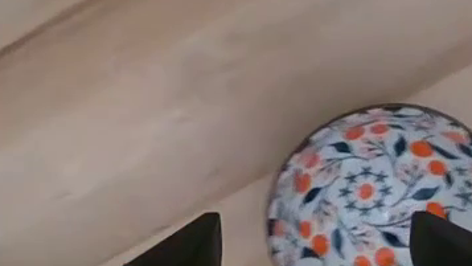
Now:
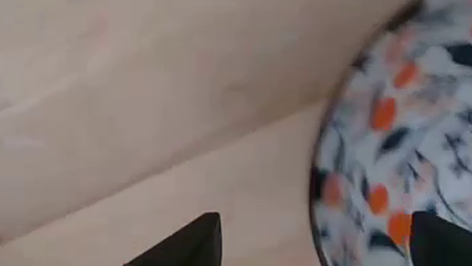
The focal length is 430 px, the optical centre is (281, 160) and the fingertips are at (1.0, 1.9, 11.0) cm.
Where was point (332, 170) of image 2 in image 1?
[276, 218]
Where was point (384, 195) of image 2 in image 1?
[308, 227]
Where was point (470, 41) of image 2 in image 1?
[343, 141]
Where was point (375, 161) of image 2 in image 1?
[301, 209]
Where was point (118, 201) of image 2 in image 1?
[140, 248]
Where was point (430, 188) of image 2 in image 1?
[335, 220]
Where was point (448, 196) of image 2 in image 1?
[346, 223]
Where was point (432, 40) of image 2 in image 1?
[324, 143]
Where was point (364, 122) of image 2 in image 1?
[292, 190]
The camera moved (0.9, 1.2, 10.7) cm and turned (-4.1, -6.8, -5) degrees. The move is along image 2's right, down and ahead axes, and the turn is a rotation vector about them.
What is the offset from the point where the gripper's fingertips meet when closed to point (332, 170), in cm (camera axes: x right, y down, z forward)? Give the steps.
In image 1: (276, 218)
Lens distortion: small
Without the rotation = (276, 218) rotated by (4.1, 6.8, 5) degrees = (323, 189)
Shift in y = 189 - 170 = 19 px
Pixels from centre = 189 - 160 = 29 px
Depth = (focal length * move down - pixels from centre * move ahead) / shift = (430 * 1.2 - 29 * 10.7) / 19 = (516 - 310.3) / 19 = 205.7 / 19 = 10.8 cm
Right of the camera = (x - centre x) * depth / focal length = (332 - 281) * 10.8 / 430 = 1.3 cm
Down from the camera = (y - centre y) * depth / focal length = (170 - 160) * 10.8 / 430 = 0.3 cm
From the fingertips = (right, down, depth) - fingertips = (1.3, 0.3, 10.8) - (1.0, 1.9, 11.0) = (0.3, -1.6, -0.2) cm
Between the fingers? maybe
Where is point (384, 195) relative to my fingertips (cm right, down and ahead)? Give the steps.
In image 1: (308, 227)
Lens distortion: small
Without the rotation = (308, 227) rotated by (4.1, 6.8, 5) degrees = (355, 201)
Shift in x = 355 - 384 = -29 px
Pixels from centre = 355 - 281 = 74 px
Depth = (focal length * move right - pixels from centre * move ahead) / shift = (430 * 0.9 - 74 * 10.7) / (-29) = (387 - 791.8) / (-29) = -404.8 / (-29) = 14.0 cm
Right of the camera = (x - centre x) * depth / focal length = (384 - 281) * 14.0 / 430 = 3.4 cm
Down from the camera = (y - centre y) * depth / focal length = (195 - 160) * 14.0 / 430 = 1.1 cm
From the fingertips = (right, down, depth) - fingertips = (3.4, 1.1, 14.0) - (1.0, 1.9, 11.0) = (2.4, -0.8, 3.0) cm
Between the fingers? no
